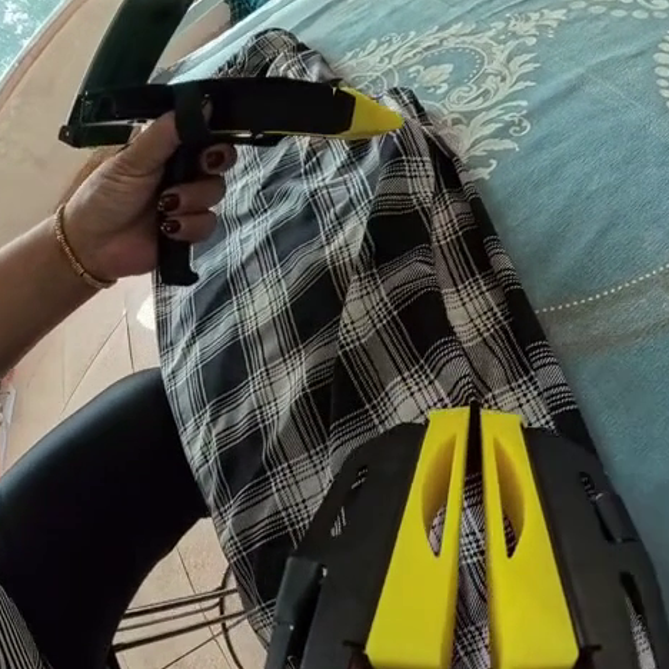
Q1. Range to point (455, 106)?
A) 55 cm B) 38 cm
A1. B) 38 cm

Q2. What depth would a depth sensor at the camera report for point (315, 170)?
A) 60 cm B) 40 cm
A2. B) 40 cm

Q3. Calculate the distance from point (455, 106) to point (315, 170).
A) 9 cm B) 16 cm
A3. B) 16 cm

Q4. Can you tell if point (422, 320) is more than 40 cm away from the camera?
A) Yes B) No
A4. B) No

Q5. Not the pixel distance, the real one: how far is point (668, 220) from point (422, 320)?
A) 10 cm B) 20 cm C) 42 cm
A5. B) 20 cm

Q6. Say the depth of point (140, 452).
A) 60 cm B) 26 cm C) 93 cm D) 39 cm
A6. D) 39 cm

